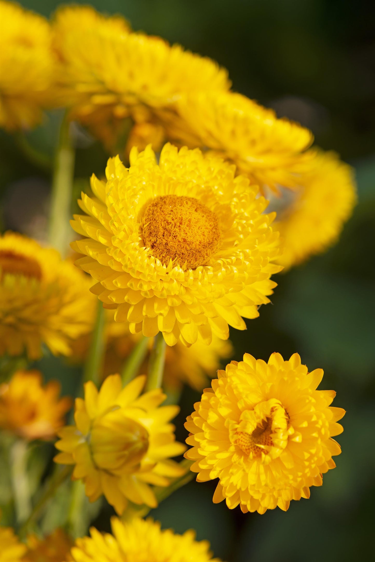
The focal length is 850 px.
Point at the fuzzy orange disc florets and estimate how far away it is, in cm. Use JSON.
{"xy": [181, 231], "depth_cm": 21.1}
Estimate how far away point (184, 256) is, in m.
0.211
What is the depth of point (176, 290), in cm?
20.1
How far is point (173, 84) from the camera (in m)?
0.286
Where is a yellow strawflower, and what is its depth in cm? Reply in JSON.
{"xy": [178, 245], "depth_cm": 21.1}
